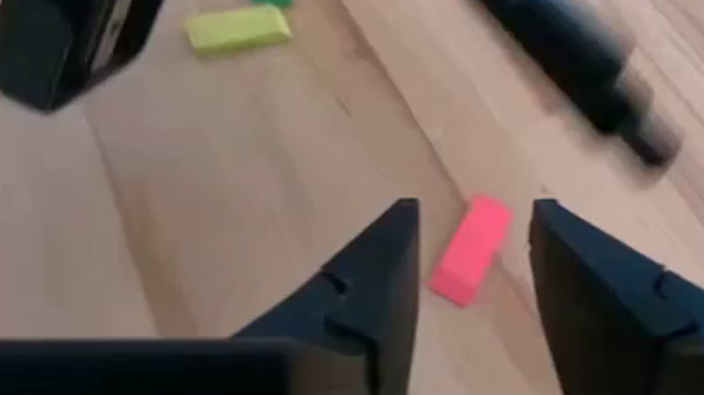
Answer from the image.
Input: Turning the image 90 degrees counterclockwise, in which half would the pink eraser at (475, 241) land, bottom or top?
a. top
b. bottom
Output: a
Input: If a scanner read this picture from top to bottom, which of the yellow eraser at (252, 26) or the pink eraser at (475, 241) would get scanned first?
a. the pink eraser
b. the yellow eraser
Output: b
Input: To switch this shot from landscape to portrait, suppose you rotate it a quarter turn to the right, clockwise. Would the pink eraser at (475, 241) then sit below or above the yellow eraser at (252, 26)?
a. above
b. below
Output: b
